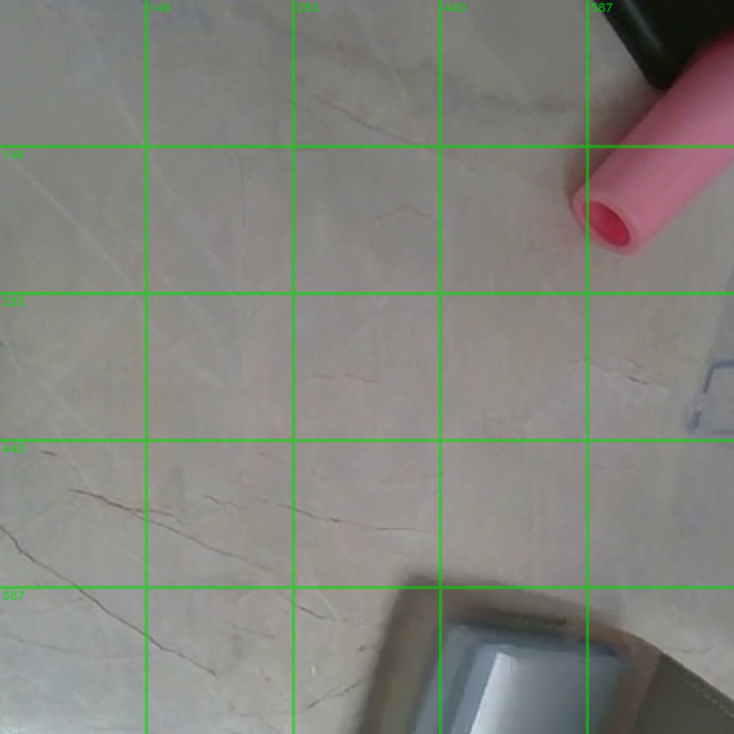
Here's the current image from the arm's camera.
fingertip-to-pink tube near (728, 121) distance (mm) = 176
